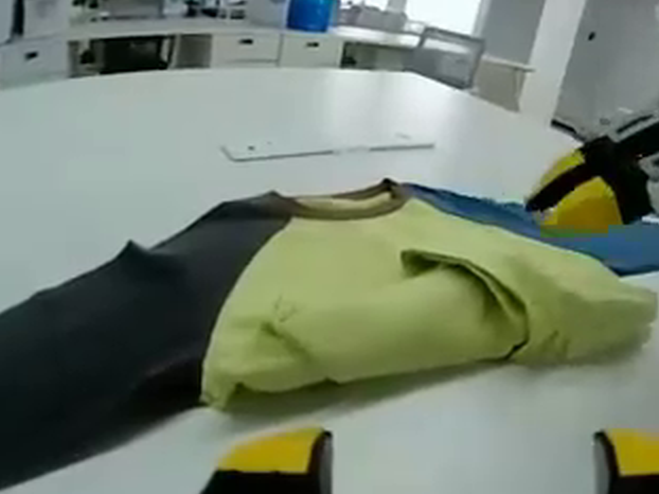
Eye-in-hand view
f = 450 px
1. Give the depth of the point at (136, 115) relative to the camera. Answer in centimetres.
About 60.7 cm.
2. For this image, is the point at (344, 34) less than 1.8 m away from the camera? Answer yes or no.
No.
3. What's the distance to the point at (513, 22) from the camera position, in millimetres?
About 3935 mm.
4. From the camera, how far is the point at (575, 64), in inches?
About 175.2 in.
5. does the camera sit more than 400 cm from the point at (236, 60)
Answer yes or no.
No.
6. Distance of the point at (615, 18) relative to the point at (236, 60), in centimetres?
About 441.9 cm.
